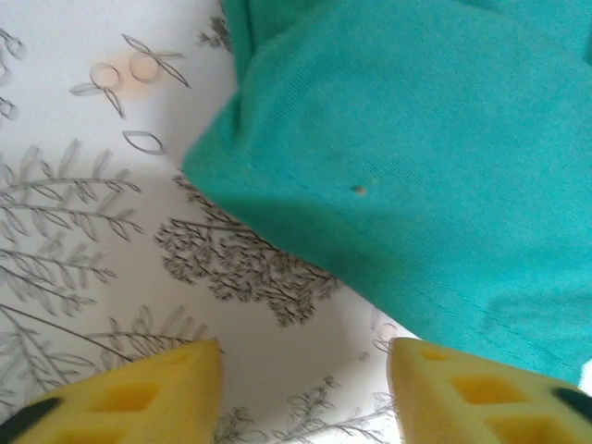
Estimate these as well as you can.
Q: Along the direction of approach, how far does the teal cloth at pixel (401, 142) lie ahead of the tips? Give it in m.
A: That'd be 0.019m.
Q: Move the jaws to point at the teal cloth at pixel (401, 142): how far each way? Give it in m.
A: 0.023m to the right and 0.051m up to line up with the teal cloth at pixel (401, 142).
